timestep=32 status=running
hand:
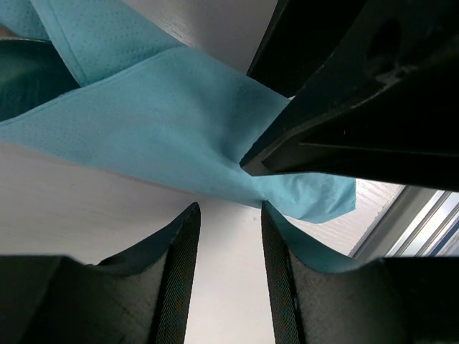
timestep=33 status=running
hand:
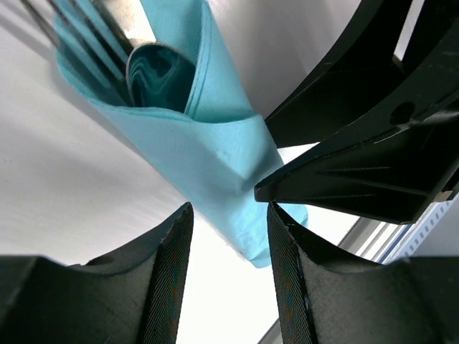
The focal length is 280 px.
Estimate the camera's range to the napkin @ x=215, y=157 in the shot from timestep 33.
13.4 cm
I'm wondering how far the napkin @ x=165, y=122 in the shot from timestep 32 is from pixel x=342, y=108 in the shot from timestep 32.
7.2 cm
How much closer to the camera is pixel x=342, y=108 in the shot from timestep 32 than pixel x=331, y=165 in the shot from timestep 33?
5.3 cm
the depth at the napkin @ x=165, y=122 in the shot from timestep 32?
11.6 cm
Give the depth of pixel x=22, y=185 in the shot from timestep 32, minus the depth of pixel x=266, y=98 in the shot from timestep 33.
-5.4 cm
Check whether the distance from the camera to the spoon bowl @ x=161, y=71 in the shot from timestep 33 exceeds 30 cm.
Nope
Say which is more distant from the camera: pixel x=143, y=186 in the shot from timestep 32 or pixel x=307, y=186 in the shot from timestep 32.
Pixel x=307, y=186 in the shot from timestep 32
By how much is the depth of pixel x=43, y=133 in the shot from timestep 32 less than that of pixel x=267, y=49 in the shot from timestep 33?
6.0 cm
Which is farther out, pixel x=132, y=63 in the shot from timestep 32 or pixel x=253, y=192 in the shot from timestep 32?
Pixel x=253, y=192 in the shot from timestep 32
